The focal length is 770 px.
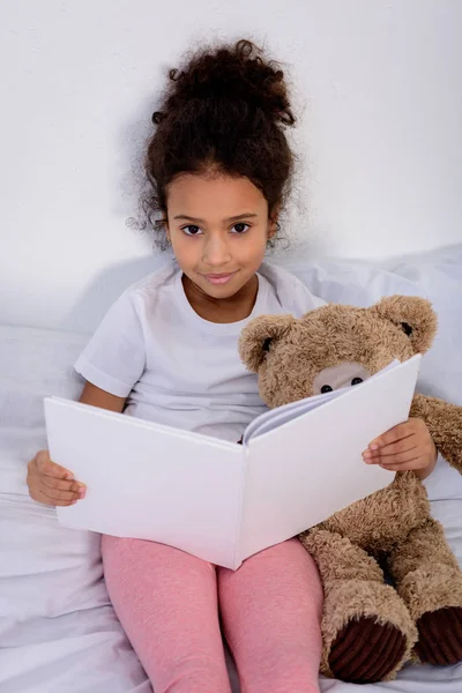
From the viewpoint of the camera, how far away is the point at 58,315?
1399 mm

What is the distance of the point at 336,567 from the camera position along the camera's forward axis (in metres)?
0.98

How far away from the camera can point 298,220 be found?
1.40 m

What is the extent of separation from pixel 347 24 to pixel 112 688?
42.7 inches

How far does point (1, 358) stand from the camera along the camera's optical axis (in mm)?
1263

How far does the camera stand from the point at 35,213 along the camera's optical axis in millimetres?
1332

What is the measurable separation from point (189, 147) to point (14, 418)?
1.65 ft

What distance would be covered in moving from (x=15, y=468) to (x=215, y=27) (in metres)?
0.78

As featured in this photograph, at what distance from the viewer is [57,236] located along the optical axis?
1348mm

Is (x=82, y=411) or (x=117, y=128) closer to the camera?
(x=82, y=411)

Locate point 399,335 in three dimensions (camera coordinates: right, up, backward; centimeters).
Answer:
(22, 1, -101)

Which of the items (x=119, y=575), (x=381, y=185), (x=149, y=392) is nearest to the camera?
(x=119, y=575)

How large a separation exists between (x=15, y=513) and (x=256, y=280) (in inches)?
20.7

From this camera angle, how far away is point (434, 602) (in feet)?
3.00

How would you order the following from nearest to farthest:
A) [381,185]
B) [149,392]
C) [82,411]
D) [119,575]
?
[82,411]
[119,575]
[149,392]
[381,185]

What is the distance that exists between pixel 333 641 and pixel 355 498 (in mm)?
178

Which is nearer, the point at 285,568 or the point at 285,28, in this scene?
the point at 285,568

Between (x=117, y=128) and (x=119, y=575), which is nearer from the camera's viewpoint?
(x=119, y=575)

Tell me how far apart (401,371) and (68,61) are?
2.56ft

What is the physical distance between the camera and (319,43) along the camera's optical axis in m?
1.30

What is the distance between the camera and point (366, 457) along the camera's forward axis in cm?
93

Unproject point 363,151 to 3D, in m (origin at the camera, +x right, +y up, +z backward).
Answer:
(0.24, 0.35, -1.39)

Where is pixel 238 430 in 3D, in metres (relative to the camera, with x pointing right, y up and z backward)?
(0.01, -0.13, -1.18)
